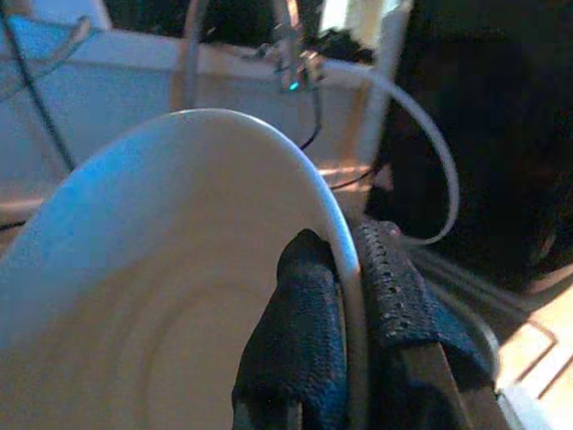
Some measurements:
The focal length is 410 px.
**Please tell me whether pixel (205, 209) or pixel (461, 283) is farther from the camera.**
pixel (461, 283)

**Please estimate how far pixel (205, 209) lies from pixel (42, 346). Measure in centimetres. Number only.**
8.4

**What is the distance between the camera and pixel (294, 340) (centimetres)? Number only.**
6.1

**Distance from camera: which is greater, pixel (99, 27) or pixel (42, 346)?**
pixel (99, 27)

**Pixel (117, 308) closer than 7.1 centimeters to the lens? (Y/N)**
N

